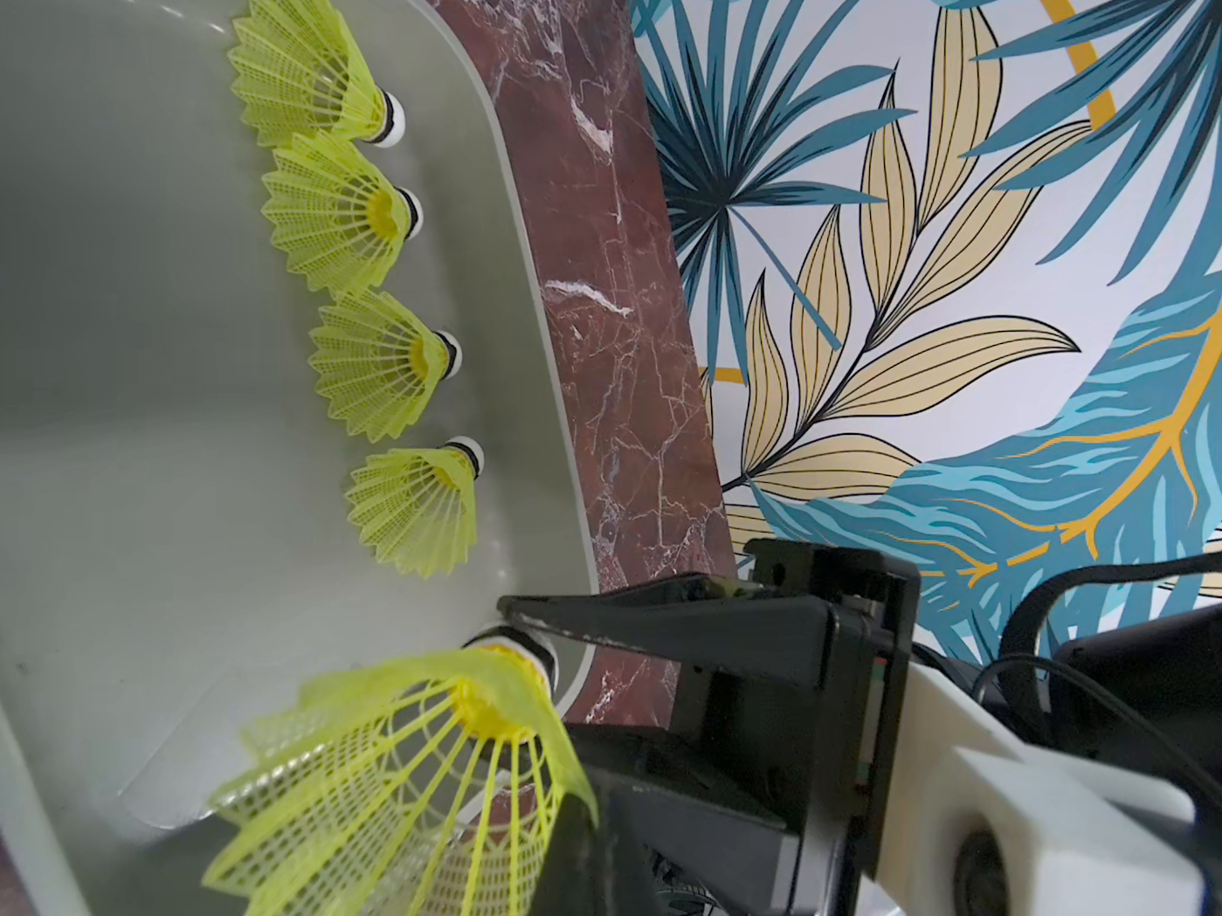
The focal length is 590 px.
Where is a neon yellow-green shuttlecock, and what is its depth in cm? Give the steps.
Pixel: (344, 222)
Edges: (288, 262), (371, 164)
Apparent size = sqrt((371 - 288)**2 + (262 - 164)**2) = 128 px
Real size ~ 6.0 cm
Distance = focal length * real size / apparent size = 590 * 6.0 / 128 = 27.7 cm
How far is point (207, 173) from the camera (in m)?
0.25
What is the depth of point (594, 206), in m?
0.52
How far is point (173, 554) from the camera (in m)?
0.23
